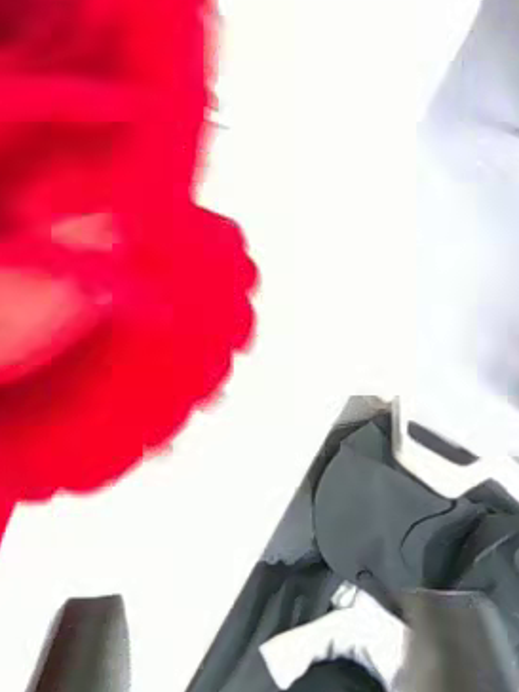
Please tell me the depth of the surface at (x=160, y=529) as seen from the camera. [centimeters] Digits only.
26.2
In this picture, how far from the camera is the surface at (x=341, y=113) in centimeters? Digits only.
36.5
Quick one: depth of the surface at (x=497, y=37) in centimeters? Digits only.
206.0
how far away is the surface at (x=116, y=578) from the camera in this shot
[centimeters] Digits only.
26.7
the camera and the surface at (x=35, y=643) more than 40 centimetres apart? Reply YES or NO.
NO
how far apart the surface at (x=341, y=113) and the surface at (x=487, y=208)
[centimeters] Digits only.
237.3
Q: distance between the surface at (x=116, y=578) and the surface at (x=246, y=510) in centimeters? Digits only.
5.3
